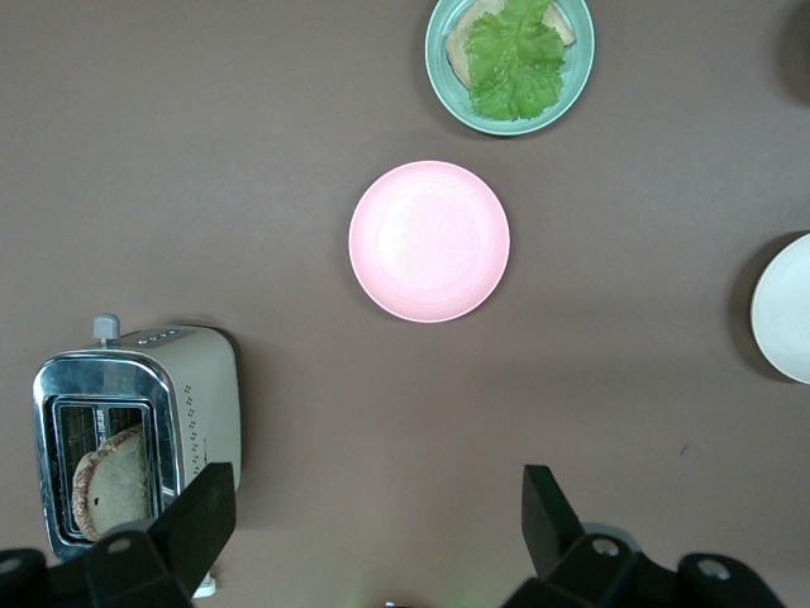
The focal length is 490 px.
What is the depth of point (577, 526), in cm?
11.7
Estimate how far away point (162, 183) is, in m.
0.638
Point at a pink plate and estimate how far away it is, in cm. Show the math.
Position in the image: (428, 233)
Opposite edges: (429, 161), (429, 322)
Apparent size = 322 - 161 = 161 px
Actual size: about 20.0 cm
Depth = focal length * actual size / apparent size = 490 * 20.0 / 161 = 60.9 cm
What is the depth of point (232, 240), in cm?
64.5
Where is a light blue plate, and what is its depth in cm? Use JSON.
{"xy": [580, 63], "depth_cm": 57.9}
